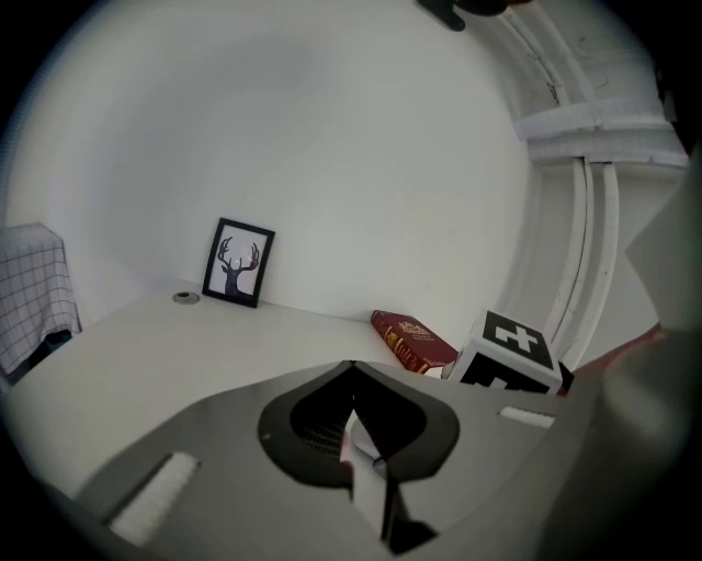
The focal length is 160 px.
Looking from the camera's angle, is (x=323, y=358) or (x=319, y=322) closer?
(x=323, y=358)

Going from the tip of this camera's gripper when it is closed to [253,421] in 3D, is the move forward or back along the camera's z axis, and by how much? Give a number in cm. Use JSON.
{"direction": "back", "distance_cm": 6.7}

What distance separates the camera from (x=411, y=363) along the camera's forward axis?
33.8 centimetres

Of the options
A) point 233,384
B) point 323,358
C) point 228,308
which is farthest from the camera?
point 228,308

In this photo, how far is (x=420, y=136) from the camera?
0.429m

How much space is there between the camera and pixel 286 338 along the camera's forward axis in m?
0.333

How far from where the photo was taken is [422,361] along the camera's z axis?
317mm

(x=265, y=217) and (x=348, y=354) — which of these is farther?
(x=265, y=217)

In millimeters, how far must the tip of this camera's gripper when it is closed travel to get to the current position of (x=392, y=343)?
345

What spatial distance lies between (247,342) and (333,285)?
28.0 centimetres

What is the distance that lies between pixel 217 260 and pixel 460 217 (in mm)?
813

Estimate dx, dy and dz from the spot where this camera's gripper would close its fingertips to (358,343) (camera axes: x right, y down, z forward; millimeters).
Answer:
(11, 112, 297)

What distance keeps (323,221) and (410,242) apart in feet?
0.948

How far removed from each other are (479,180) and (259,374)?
0.951 meters

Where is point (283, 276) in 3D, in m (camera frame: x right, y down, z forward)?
(-0.188, -0.007, 0.444)

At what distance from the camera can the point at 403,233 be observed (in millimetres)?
506

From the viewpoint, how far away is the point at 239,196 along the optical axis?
362 mm

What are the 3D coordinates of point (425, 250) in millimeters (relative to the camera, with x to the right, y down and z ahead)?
(258, -100, 542)

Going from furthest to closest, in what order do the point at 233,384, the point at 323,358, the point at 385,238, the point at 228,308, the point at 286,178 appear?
the point at 385,238, the point at 286,178, the point at 228,308, the point at 323,358, the point at 233,384

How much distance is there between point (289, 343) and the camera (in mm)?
319

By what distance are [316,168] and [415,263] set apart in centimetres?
42.7

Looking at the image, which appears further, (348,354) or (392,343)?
(392,343)

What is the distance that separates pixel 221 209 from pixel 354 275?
42.4 cm

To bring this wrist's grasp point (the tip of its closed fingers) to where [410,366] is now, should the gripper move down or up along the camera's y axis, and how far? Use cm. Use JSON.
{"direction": "down", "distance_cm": 14.7}

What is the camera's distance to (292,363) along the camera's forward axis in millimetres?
269

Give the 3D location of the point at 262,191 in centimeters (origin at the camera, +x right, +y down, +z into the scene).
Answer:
(-23.2, -23.2, 37.6)

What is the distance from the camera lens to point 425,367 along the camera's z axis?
306mm
